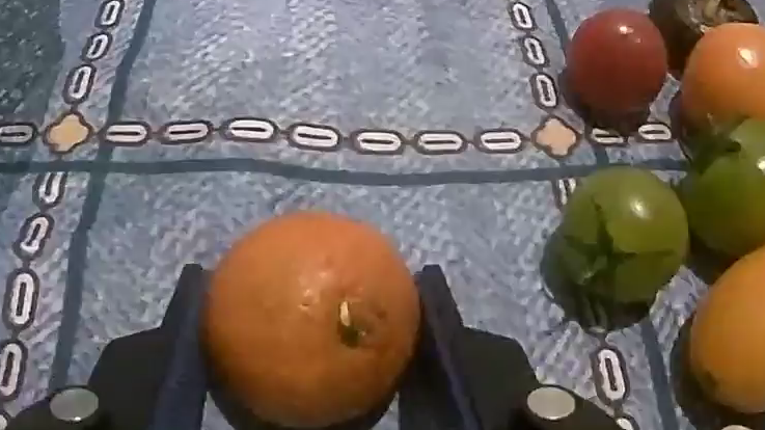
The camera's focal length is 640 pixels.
Would lifting the smaller red tomato seen at <617, 51> straight up in the picture leave it on the left side of the image?
A) no
B) yes
Answer: A
Seen from the camera, which direction should I sweep my arm to get from the smaller red tomato seen at <617, 51> over to the smooth orange fruit seen at <311, 304>: right or left?
A) left
B) right
Answer: A
Making a collage where they overlap and the real depth order is kept, which of the smooth orange fruit seen at <311, 304> or the smaller red tomato seen at <617, 51> goes in front?
A) the smaller red tomato
B) the smooth orange fruit
Answer: B
